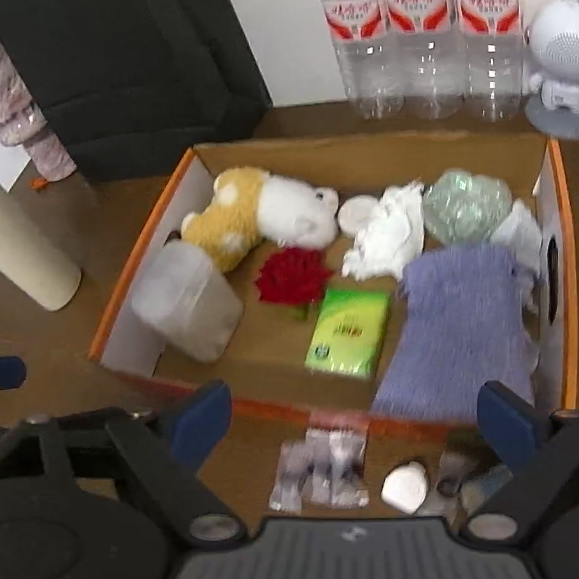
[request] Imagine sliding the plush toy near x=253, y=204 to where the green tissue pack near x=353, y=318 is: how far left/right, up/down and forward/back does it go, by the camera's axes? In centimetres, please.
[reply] right: 8.4, then down: 9.1, then back: 5.2
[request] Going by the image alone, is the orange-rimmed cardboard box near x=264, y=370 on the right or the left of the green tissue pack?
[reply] left
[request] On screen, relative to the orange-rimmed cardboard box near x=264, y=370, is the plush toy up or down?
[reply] up
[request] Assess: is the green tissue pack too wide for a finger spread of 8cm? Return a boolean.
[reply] False
